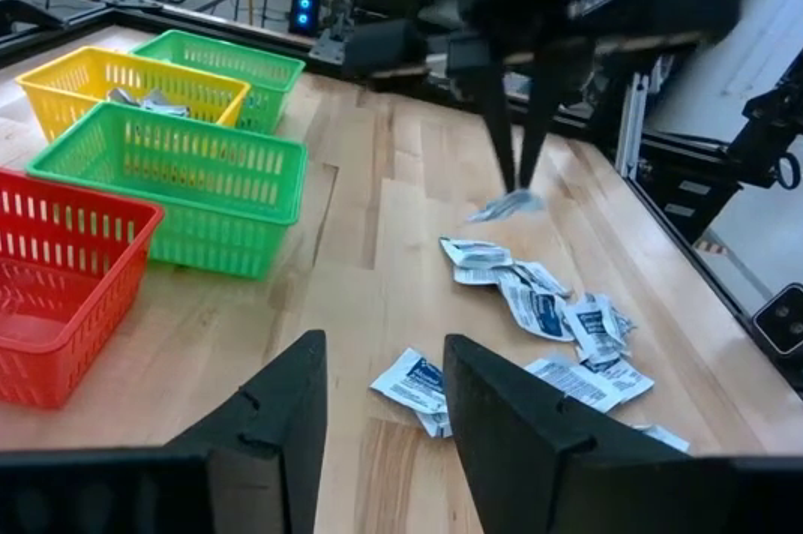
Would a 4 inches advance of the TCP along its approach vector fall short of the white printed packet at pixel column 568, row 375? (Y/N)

Y

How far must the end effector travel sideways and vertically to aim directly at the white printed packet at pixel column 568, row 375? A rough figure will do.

Right by 5 inches and down by 4 inches

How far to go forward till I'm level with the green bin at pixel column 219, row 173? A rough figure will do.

11 inches

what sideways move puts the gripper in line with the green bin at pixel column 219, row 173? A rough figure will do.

Left by 4 inches

